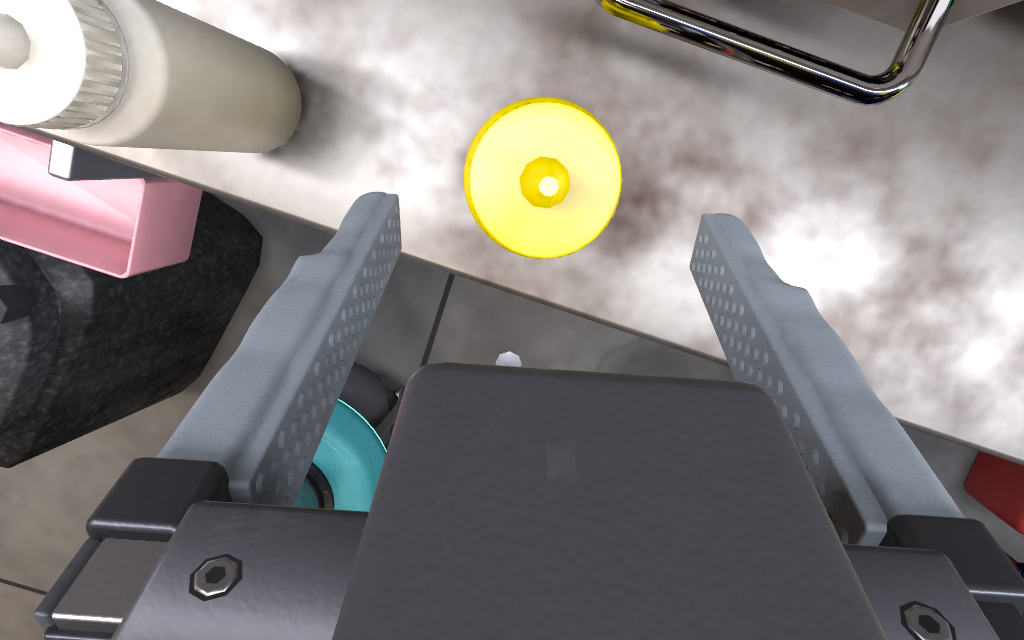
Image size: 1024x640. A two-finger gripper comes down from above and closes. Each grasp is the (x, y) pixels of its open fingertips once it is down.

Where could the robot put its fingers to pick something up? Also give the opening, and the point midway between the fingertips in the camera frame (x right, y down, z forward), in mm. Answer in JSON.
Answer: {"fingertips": [[481, 255], [609, 98]], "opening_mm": 70, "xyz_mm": [11, -50, 214]}

